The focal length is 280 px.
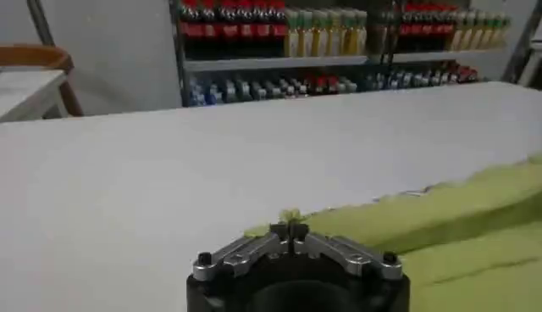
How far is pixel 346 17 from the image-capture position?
4.291 ft

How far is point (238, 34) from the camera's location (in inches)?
46.68

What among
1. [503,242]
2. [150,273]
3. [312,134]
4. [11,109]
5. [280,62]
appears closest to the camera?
[150,273]

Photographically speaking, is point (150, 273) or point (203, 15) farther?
point (203, 15)

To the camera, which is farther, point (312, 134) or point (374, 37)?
point (374, 37)

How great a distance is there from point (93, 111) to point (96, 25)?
0.493 m

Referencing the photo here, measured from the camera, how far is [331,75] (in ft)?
4.973

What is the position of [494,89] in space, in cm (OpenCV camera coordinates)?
(57.3, -18.0, 71.4)

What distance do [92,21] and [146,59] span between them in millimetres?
306

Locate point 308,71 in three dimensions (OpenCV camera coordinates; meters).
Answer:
(0.201, -0.479, 1.525)

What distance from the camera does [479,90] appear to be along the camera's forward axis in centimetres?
70.3

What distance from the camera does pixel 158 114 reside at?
50.9 centimetres

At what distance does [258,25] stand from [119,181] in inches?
41.80

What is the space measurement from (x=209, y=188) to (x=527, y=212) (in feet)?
1.139

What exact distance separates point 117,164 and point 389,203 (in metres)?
0.336

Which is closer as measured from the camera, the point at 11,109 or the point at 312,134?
the point at 312,134

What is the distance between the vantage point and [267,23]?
1.207 meters

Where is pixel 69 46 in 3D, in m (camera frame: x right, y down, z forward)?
(-1.085, -0.608, 1.488)

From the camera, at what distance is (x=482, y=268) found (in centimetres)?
23.8

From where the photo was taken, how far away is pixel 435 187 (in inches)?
12.92

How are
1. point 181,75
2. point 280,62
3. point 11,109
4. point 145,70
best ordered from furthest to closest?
1. point 145,70
2. point 280,62
3. point 181,75
4. point 11,109

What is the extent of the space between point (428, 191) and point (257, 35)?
1.086 meters

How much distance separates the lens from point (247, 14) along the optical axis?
1.173 m
